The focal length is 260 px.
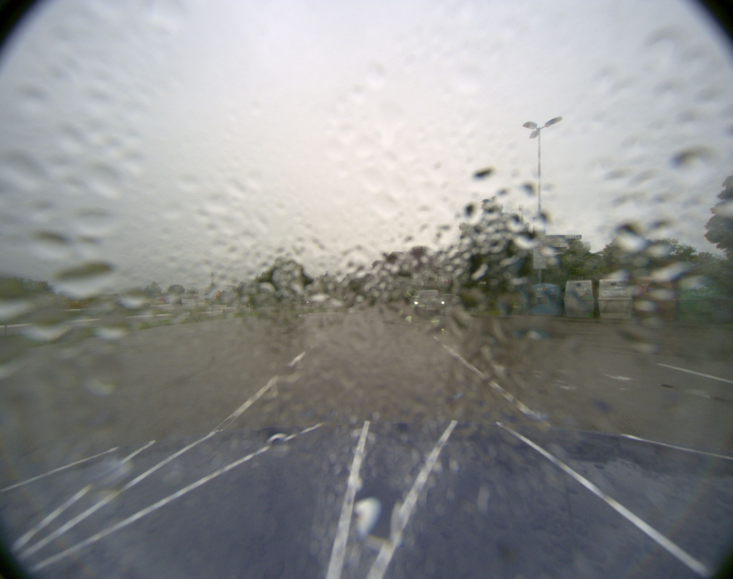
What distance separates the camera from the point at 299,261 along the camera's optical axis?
82.2ft

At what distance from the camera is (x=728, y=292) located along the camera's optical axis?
8.54 metres

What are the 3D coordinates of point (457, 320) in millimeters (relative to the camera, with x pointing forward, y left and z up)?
(14208, -4950, -1531)

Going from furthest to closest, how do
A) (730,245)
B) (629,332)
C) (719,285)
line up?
(730,245) → (629,332) → (719,285)

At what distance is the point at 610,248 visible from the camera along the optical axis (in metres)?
43.5

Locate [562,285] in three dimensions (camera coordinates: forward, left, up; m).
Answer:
(13.38, -10.13, 0.34)

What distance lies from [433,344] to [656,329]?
8.33 metres

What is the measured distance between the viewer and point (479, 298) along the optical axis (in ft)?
126

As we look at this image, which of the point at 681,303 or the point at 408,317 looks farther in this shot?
the point at 408,317

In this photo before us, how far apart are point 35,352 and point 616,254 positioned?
6256 centimetres

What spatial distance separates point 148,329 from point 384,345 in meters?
11.0

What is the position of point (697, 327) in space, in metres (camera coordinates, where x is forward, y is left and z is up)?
(8.89, -11.39, -1.21)

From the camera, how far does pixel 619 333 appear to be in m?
8.90

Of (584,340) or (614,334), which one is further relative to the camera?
(584,340)

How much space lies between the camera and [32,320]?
21.4m

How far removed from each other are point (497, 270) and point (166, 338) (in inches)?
659

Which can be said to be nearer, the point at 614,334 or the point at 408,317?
the point at 614,334

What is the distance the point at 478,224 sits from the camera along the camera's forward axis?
16085 mm

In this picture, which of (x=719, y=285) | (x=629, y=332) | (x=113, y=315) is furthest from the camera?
(x=113, y=315)

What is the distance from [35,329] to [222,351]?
24099 mm

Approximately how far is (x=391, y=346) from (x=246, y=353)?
13.6 feet

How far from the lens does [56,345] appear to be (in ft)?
27.1

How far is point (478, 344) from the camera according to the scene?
25.0 ft
